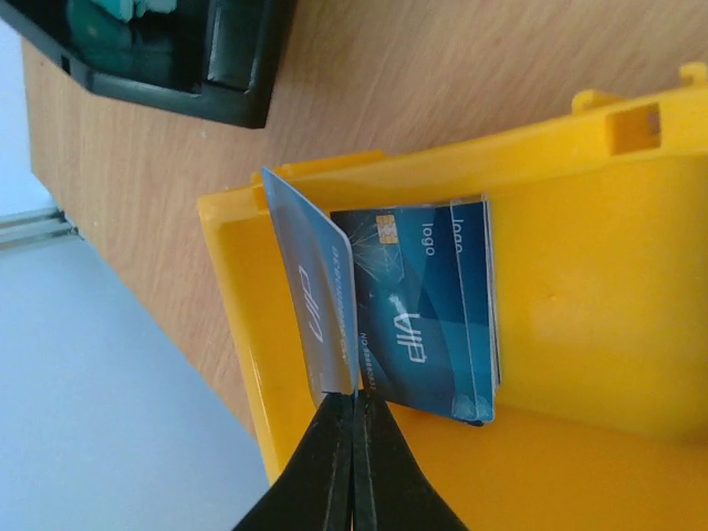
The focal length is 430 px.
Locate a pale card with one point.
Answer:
(314, 290)

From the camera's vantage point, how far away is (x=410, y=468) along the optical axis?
0.205 feet

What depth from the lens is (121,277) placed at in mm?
386

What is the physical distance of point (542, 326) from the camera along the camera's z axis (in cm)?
16.1

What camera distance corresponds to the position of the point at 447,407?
6.58 inches

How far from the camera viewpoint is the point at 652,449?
5.66 inches

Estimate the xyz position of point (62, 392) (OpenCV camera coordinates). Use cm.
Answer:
(-24.7, 11.1, 36.8)

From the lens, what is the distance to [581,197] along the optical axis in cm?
14.0

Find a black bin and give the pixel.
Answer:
(189, 56)

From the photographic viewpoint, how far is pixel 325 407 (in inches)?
3.27

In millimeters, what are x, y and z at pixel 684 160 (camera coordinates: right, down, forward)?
(95, -29, 122)

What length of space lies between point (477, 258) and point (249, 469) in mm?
328

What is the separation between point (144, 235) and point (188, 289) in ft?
0.198

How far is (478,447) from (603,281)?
0.247 ft

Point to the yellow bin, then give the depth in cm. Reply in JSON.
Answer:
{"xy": [620, 288], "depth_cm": 14.1}

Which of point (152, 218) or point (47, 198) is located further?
point (47, 198)

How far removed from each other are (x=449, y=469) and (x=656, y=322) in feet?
0.281

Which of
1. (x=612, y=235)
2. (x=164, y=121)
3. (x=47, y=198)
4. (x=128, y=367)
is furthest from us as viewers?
(x=47, y=198)

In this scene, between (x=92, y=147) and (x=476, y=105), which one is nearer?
(x=476, y=105)

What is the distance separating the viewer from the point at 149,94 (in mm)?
165
